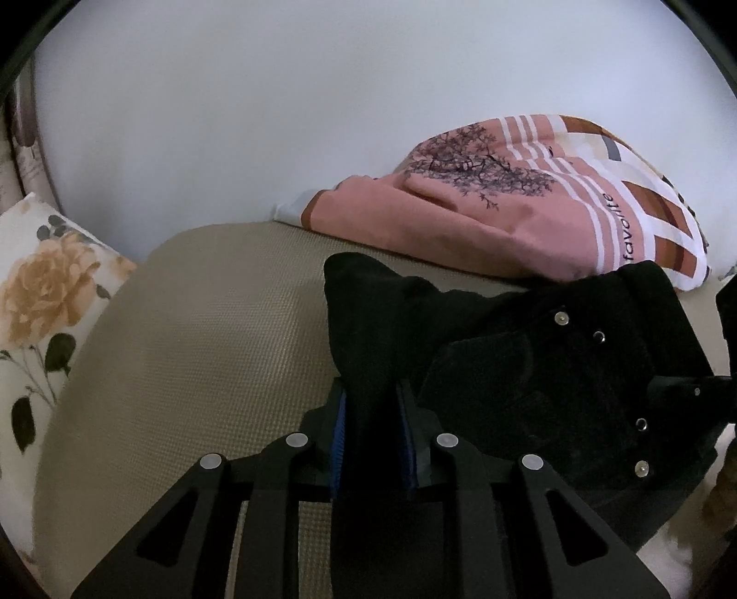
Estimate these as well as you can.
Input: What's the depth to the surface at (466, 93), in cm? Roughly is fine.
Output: 27 centimeters
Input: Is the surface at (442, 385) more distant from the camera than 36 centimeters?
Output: no
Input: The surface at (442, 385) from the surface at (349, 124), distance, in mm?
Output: 344 millimeters
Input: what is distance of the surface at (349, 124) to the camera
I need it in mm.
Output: 319 millimeters
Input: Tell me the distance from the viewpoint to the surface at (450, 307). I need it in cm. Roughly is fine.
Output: 17 centimeters
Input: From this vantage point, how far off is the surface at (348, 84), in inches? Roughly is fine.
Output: 11 inches
